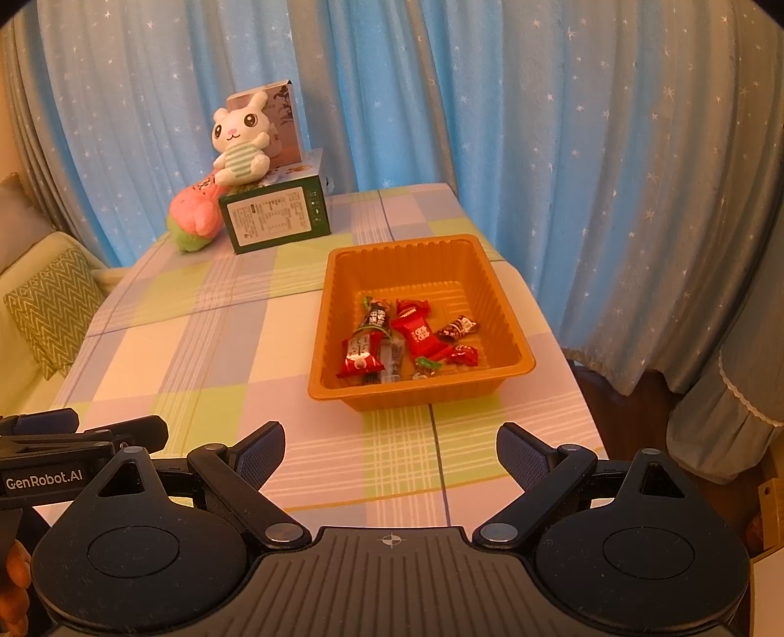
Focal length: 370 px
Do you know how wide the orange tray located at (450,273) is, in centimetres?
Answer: Around 21.3 centimetres, I'd say.
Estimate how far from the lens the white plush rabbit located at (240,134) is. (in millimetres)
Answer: Its depth is about 574 millimetres.
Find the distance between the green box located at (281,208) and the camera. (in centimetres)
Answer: About 64.5 centimetres.
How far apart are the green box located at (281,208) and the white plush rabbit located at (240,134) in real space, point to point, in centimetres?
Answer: Somewhere around 17.4 centimetres.
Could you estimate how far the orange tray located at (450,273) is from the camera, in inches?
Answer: That's 21.0 inches.
